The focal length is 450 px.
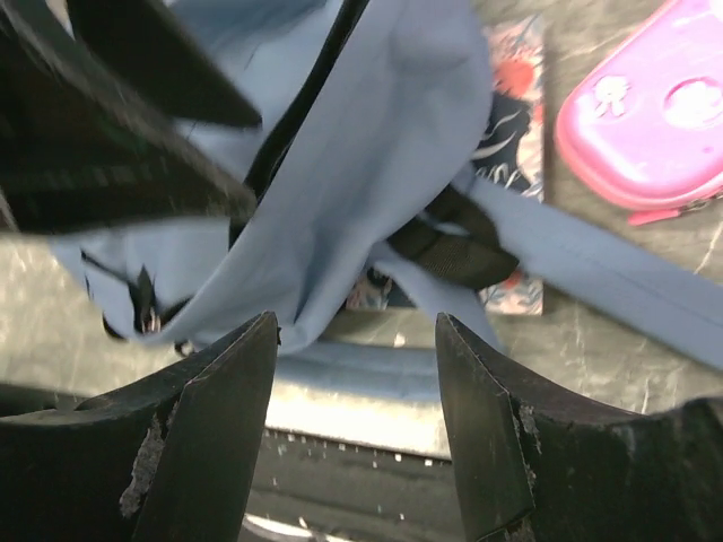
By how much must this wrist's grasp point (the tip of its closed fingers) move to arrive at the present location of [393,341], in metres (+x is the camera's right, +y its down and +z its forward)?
(0.021, 0.033, 0.167)

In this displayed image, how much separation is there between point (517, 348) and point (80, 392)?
397 mm

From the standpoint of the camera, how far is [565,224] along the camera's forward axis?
10.19 inches

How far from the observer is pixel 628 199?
24.8 centimetres

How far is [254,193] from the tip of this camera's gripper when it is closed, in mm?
81

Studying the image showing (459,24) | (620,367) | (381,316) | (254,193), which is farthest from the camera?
(381,316)

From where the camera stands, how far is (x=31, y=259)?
47.3 centimetres

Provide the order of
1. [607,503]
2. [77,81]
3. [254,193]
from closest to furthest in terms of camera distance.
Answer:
[607,503]
[77,81]
[254,193]

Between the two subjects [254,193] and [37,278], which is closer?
[254,193]

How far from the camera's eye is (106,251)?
12.58 inches

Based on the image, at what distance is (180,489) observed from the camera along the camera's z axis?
7.5 cm

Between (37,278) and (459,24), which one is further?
(37,278)

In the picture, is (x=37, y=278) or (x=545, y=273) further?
(x=37, y=278)

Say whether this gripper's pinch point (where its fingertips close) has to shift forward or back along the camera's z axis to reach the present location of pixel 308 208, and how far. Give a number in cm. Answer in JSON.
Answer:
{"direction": "forward", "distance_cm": 7.3}

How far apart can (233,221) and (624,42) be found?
28.5cm

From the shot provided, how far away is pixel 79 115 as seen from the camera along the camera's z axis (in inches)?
5.23

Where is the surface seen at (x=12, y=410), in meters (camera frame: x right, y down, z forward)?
(-0.354, 0.140, 0.434)

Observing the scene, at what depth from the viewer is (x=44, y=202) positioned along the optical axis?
14.6 cm

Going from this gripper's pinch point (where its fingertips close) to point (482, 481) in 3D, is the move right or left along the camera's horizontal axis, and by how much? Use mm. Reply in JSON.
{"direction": "right", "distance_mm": 26}

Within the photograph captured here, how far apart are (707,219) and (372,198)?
20.1 cm

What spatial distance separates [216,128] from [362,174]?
0.252ft

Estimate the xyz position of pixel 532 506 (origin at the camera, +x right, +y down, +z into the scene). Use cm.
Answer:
(2.3, 3.4, 6.2)

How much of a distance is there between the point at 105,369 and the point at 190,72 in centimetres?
32.4

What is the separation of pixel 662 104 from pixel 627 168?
39 mm

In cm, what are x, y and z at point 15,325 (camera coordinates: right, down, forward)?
(-37.7, 6.0, 46.5)

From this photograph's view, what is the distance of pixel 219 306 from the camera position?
23.1 cm

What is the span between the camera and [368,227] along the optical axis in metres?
0.25
